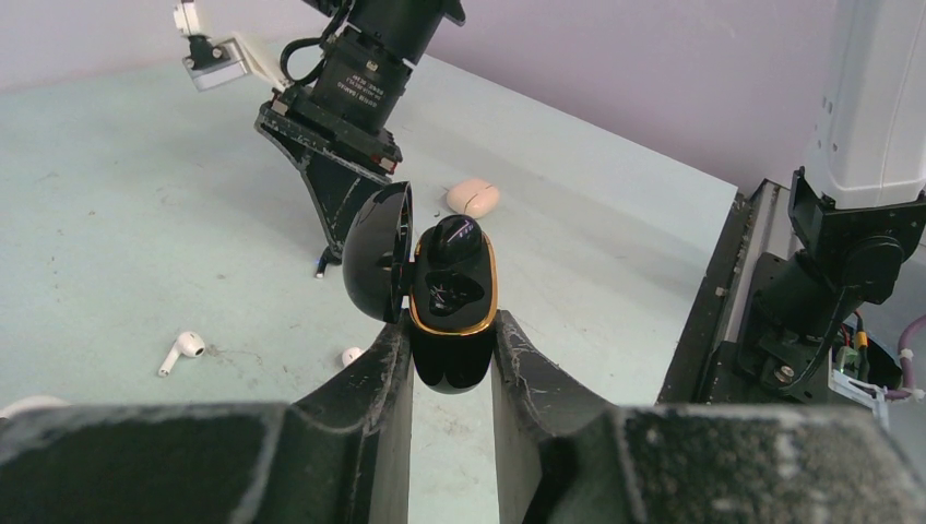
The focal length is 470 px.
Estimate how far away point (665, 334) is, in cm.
40.4
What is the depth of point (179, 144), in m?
0.485
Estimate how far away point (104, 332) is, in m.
0.309
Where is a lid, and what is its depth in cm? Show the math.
Position in the image: (377, 245)
Edges: (345, 242), (410, 254)
Size in the image = sqrt((410 - 345)**2 + (254 - 242)**2) = 66 px
Real size ~ 1.6 cm
Distance from the camera = focal length * real size / size in the image = 470 * 1.6 / 66 = 11.4 cm
